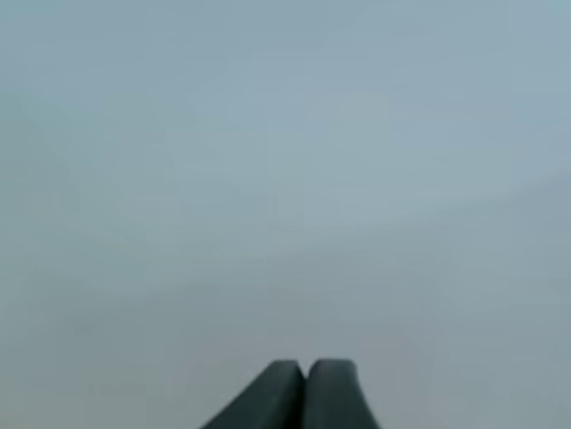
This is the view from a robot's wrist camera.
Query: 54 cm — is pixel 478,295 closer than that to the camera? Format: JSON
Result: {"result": true}
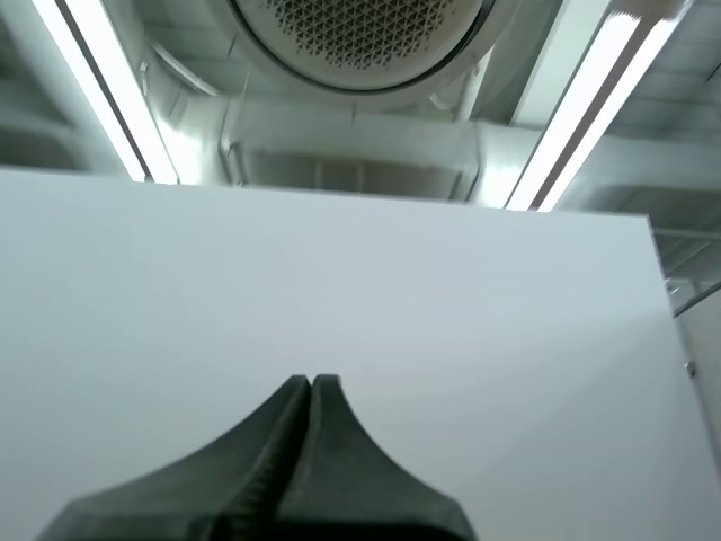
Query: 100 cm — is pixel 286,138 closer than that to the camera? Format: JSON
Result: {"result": false}
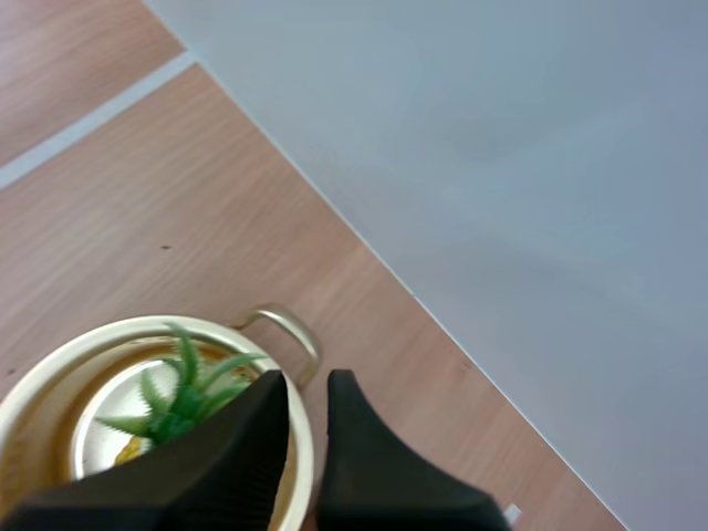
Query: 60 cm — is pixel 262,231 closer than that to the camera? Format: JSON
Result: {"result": true}
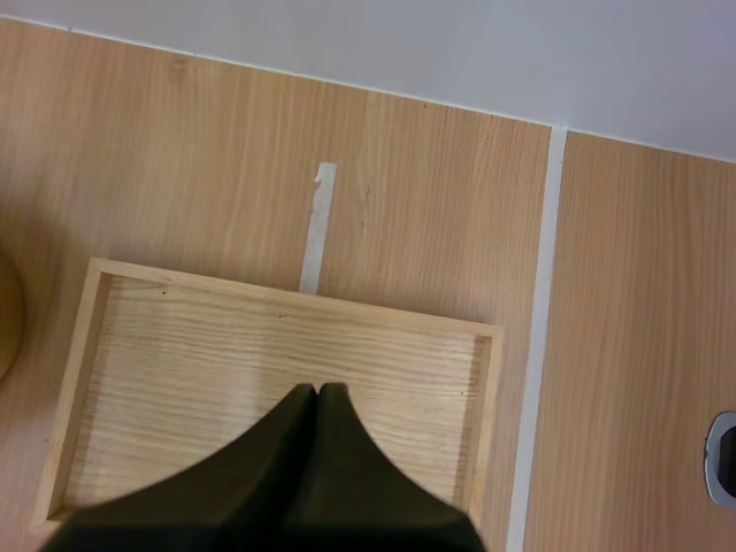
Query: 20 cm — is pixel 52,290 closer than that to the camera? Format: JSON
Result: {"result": false}
